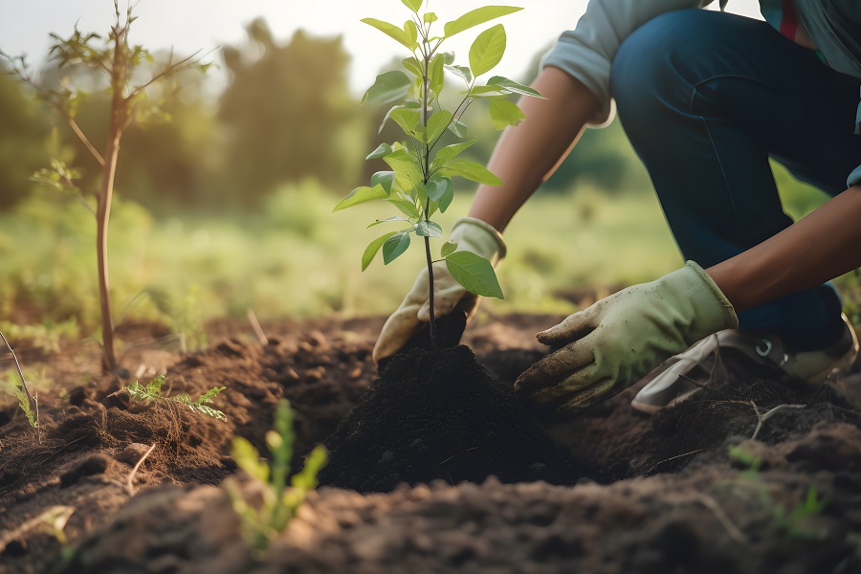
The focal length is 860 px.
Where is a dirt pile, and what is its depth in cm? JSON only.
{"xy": [440, 430], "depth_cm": 82.0}
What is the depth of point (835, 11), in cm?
85.1
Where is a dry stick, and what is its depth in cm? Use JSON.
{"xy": [672, 458], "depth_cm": 80.0}
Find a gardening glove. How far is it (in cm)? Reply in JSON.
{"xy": [623, 340], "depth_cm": 83.7}
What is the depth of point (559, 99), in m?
1.008
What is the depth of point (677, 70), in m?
0.959
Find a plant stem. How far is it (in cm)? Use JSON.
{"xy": [428, 202], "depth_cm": 79.0}
